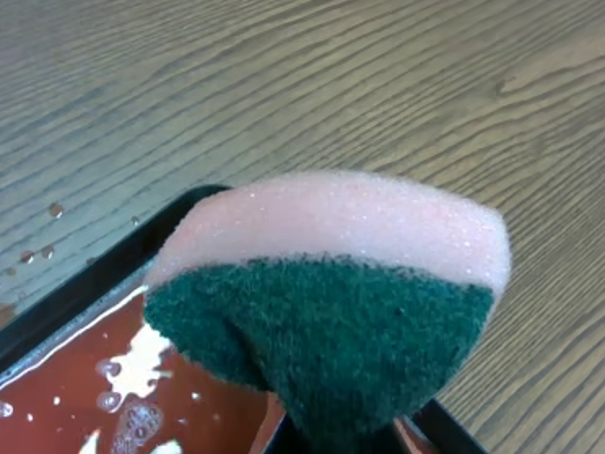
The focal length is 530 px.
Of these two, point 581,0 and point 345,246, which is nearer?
point 345,246

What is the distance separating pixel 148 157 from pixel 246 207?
0.255m

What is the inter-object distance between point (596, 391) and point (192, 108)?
307 mm

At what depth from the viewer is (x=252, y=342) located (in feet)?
0.248

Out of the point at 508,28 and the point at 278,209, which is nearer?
the point at 278,209

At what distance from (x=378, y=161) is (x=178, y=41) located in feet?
0.490

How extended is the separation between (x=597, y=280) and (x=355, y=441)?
33.2cm

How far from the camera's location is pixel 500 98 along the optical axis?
38.2 centimetres

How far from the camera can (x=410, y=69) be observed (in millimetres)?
373

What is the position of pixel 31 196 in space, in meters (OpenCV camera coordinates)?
(-0.145, -0.017, 0.292)

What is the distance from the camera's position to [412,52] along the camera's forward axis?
1.241 feet

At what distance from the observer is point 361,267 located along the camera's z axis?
6.6 cm

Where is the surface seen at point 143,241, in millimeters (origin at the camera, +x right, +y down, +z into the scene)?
(-78, 7, 267)

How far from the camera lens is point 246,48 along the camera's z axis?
0.351m

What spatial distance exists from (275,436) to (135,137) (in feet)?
0.884

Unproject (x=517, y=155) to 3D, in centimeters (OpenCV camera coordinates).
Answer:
(15.4, -5.1, 36.8)

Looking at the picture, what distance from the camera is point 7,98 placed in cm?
30.8

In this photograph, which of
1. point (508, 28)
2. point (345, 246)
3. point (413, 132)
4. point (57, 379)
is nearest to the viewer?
point (345, 246)

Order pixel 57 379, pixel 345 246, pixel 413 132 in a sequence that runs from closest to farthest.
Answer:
1. pixel 345 246
2. pixel 57 379
3. pixel 413 132

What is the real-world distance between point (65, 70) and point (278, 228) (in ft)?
0.985

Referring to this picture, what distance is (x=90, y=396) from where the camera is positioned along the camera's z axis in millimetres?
258

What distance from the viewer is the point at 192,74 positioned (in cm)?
33.6

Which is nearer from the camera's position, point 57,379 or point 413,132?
point 57,379
